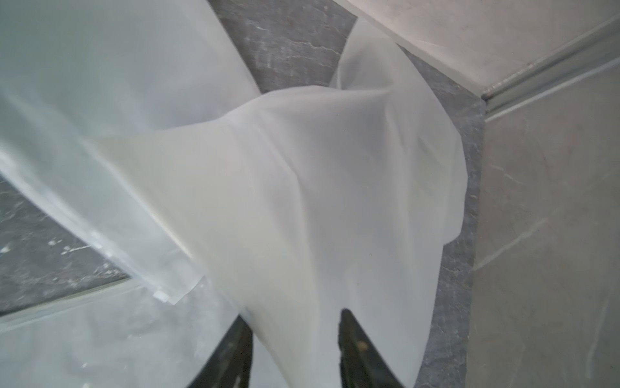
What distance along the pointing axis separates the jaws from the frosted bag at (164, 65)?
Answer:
11.7 centimeters more.
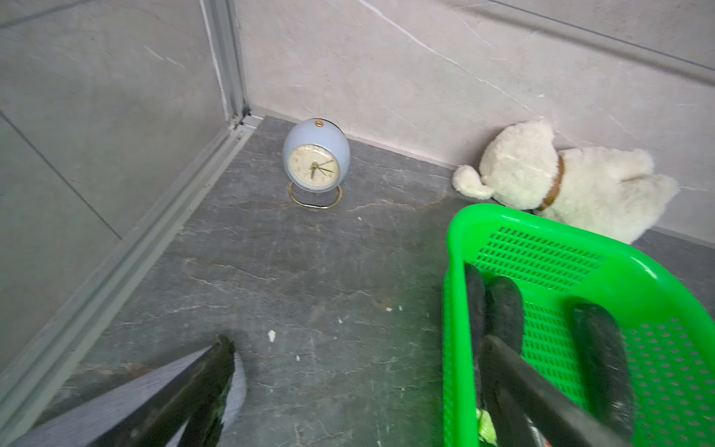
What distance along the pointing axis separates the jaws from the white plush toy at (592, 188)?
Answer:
27.0 centimeters more.
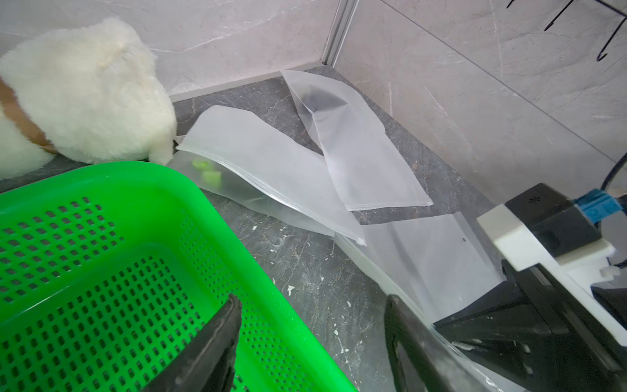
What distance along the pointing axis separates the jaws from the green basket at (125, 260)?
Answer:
11.4 centimeters more.
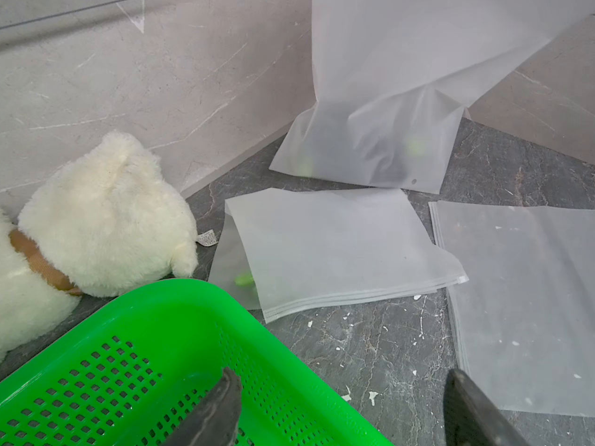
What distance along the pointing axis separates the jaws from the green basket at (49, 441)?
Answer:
7.0 centimeters more.
